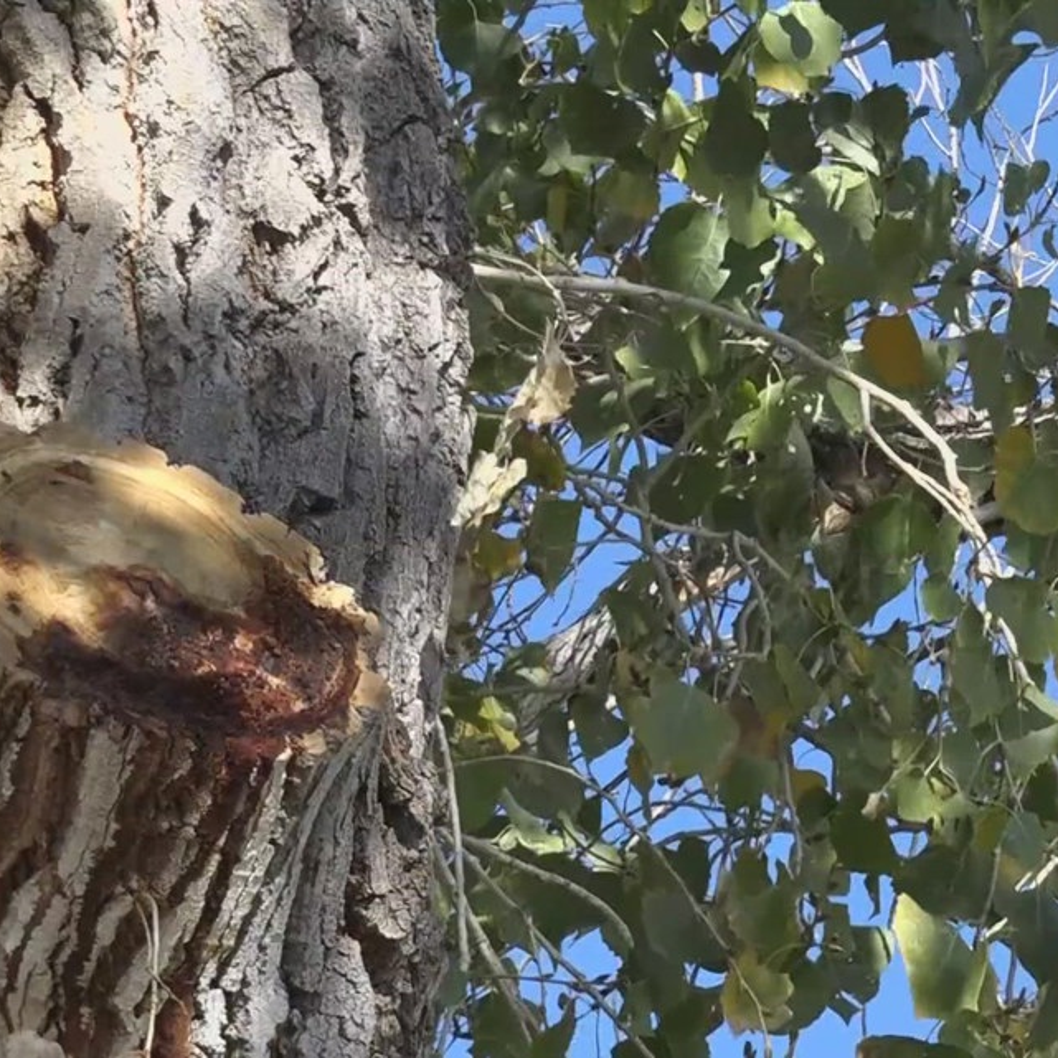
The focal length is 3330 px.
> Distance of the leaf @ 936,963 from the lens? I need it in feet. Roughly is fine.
6
